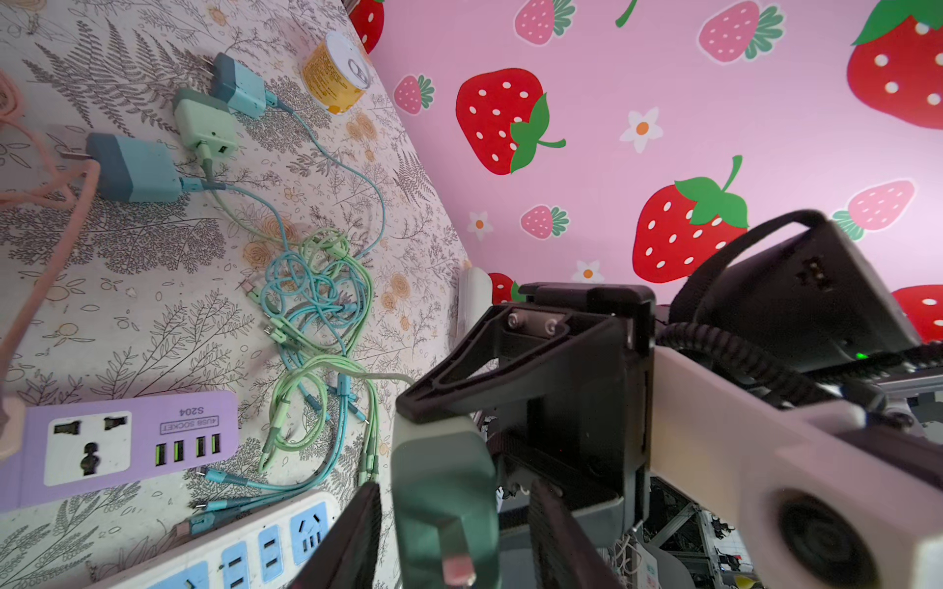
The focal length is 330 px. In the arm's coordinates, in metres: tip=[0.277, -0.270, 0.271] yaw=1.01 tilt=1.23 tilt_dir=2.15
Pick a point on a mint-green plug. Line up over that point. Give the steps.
Mint-green plug: pixel (438, 459)
Spot straight below the gripper: (454, 499)
Error right in the picture: about -0.015 m
Error up in the picture: about 0.007 m
Picture right, in the arm's axes = (cos(yaw), sin(yaw)) = (cos(1.01), sin(1.01)) = (0.532, 0.847)
Picture up, in the arm's axes = (-sin(yaw), cos(yaw)) = (-0.847, 0.532)
Move = error right * picture right + error up * picture up = -0.015 * (0.532, 0.847) + 0.007 * (-0.847, 0.532) = (-0.014, -0.009) m
New position = tip + move = (0.277, -0.270) + (-0.014, -0.009) = (0.263, -0.279) m
Distance to move = sqrt((-0.014)^2 + (-0.009)^2) = 0.017 m
Lined up before moving (within 0.02 m)? 0.017 < 0.02, so yes
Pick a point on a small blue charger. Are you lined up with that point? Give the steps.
Small blue charger: pixel (237, 83)
Spot straight below the gripper: (454, 499)
Error right in the picture: about -0.095 m
Error up in the picture: about 0.369 m
Picture right, in the arm's axes = (cos(yaw), sin(yaw)) = (cos(1.01), sin(1.01)) = (0.532, 0.847)
Picture up, in the arm's axes = (-sin(yaw), cos(yaw)) = (-0.847, 0.532)
Move = error right * picture right + error up * picture up = -0.095 * (0.532, 0.847) + 0.369 * (-0.847, 0.532) = (-0.363, 0.116) m
New position = tip + move = (0.277, -0.270) + (-0.363, 0.116) = (-0.086, -0.154) m
Distance to move = sqrt((-0.363)^2 + 0.116^2) = 0.381 m
Lined up (within 0.02 m)? 0.381 >= 0.02, so no
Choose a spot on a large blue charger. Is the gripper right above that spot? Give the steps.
Large blue charger: pixel (133, 168)
Spot straight below the gripper: (454, 499)
Error right in the picture: about -0.118 m
Error up in the picture: about 0.218 m
Picture right, in the arm's axes = (cos(yaw), sin(yaw)) = (cos(1.01), sin(1.01)) = (0.532, 0.847)
Picture up, in the arm's axes = (-sin(yaw), cos(yaw)) = (-0.847, 0.532)
Move = error right * picture right + error up * picture up = -0.118 * (0.532, 0.847) + 0.218 * (-0.847, 0.532) = (-0.247, 0.016) m
New position = tip + move = (0.277, -0.270) + (-0.247, 0.016) = (0.030, -0.254) m
Distance to move = sqrt((-0.247)^2 + 0.016^2) = 0.248 m
Lined up (within 0.02 m)? 0.248 >= 0.02, so no
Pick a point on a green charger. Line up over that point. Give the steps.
Green charger: pixel (204, 127)
Spot straight below the gripper: (454, 499)
Error right in the picture: about -0.097 m
Error up in the picture: about 0.294 m
Picture right, in the arm's axes = (cos(yaw), sin(yaw)) = (cos(1.01), sin(1.01)) = (0.532, 0.847)
Picture up, in the arm's axes = (-sin(yaw), cos(yaw)) = (-0.847, 0.532)
Move = error right * picture right + error up * picture up = -0.097 * (0.532, 0.847) + 0.294 * (-0.847, 0.532) = (-0.301, 0.074) m
New position = tip + move = (0.277, -0.270) + (-0.301, 0.074) = (-0.024, -0.196) m
Distance to move = sqrt((-0.301)^2 + 0.074^2) = 0.310 m
Lined up before moving (within 0.02 m)? 0.310 >= 0.02, so no
